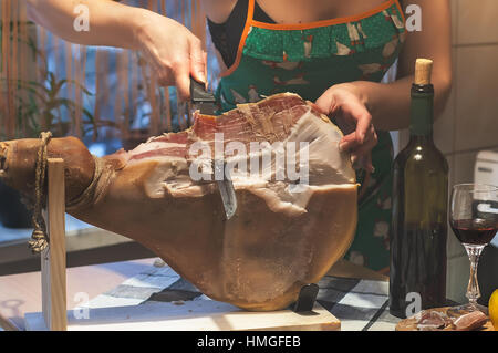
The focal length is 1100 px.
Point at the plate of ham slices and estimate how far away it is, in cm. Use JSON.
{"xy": [447, 320], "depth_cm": 136.3}
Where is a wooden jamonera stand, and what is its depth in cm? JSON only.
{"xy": [151, 311], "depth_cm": 145.5}
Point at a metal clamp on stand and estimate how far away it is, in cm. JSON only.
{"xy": [305, 298], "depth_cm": 144.9}
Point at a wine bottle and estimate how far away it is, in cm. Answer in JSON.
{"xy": [418, 209], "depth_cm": 143.9}
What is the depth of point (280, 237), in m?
1.445
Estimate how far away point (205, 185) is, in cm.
141.5
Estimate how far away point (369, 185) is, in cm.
174.6
